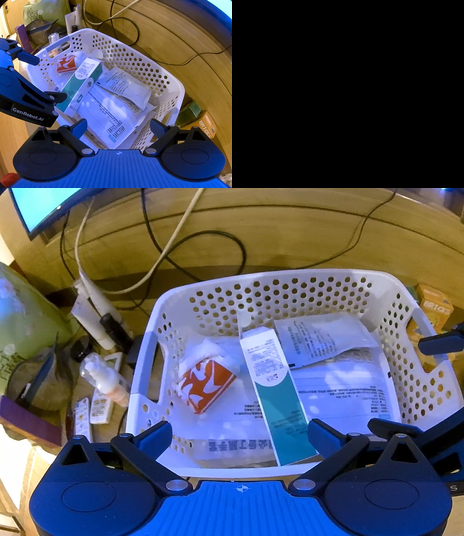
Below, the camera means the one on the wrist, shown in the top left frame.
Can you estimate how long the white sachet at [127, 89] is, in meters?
0.117 m

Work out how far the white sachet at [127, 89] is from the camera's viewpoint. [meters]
0.240 m

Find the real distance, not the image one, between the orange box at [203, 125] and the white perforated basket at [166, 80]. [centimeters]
18.1 cm

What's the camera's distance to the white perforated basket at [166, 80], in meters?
0.223 m

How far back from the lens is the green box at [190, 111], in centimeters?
25.0 cm

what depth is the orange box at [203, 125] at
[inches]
9.1 in

